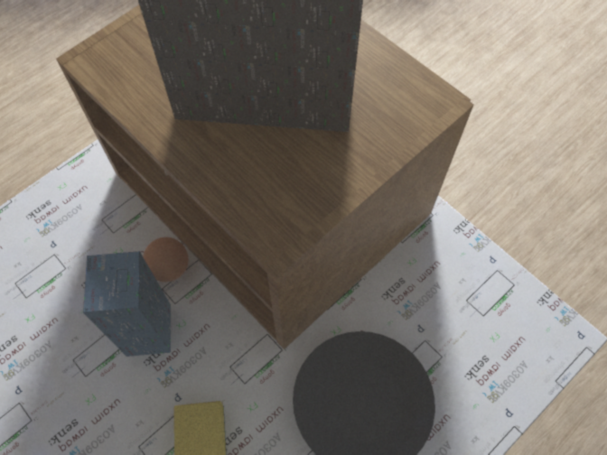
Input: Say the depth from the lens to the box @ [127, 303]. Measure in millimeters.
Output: 710 mm
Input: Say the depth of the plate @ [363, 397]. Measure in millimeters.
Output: 852 mm
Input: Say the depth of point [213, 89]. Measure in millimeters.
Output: 672 mm
